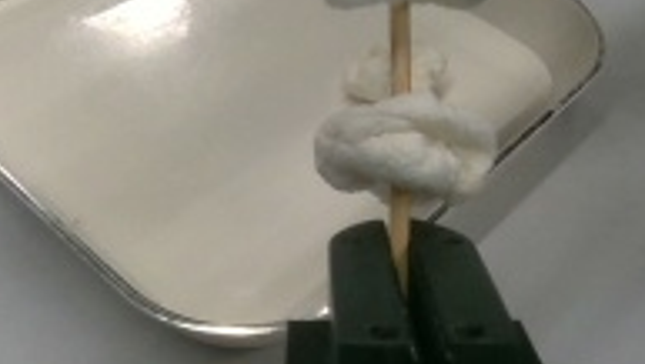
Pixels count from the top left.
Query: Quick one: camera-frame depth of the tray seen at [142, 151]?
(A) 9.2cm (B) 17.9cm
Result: (B) 17.9cm
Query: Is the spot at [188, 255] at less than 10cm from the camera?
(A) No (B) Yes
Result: (A) No
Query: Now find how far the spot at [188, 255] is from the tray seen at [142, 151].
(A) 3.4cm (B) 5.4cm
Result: (A) 3.4cm
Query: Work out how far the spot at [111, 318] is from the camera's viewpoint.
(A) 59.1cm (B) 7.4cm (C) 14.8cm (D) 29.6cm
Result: (C) 14.8cm
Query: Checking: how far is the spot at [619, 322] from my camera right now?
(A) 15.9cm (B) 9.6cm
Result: (A) 15.9cm
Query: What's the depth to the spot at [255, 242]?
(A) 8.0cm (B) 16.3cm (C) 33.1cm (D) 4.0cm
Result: (B) 16.3cm
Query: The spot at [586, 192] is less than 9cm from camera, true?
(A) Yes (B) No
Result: (B) No
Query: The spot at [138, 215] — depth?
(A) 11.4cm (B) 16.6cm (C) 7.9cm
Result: (B) 16.6cm
